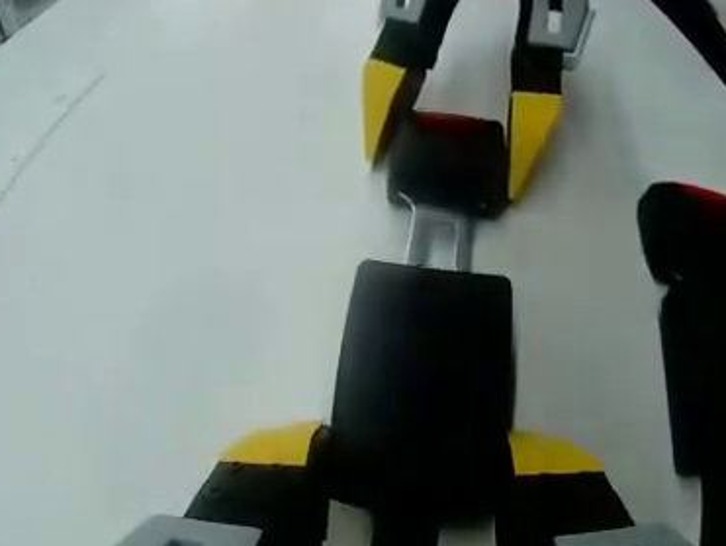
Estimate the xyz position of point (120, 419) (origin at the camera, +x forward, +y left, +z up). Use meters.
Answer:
(0.138, 0.097, -0.060)

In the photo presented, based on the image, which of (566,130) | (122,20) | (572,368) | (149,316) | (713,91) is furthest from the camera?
(122,20)

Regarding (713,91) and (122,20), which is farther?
(122,20)

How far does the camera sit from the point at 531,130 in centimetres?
15.9

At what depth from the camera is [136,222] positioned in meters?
0.191

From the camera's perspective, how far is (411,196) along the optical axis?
17.3cm

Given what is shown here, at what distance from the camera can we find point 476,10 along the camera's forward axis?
30.5cm

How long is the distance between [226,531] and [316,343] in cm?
9.1

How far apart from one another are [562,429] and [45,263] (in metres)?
0.259

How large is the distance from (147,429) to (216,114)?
0.614 ft

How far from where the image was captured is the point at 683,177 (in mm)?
184

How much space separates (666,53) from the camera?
26.8 cm

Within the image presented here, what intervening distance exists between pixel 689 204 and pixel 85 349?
0.273 metres

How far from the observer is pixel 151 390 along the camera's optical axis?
144 mm

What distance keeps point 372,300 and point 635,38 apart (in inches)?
14.85

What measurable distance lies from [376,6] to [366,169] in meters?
0.217

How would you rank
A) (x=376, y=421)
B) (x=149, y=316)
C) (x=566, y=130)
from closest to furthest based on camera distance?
(x=376, y=421) < (x=149, y=316) < (x=566, y=130)

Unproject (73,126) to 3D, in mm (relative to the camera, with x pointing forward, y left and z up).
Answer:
(253, 232, 107)

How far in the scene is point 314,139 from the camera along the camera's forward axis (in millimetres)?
213

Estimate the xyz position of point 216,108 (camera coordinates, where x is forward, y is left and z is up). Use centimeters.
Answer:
(23.9, 9.6, 10.3)

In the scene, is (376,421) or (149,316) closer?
(376,421)

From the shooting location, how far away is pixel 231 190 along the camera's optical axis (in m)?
0.197

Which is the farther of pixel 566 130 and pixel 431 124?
pixel 566 130
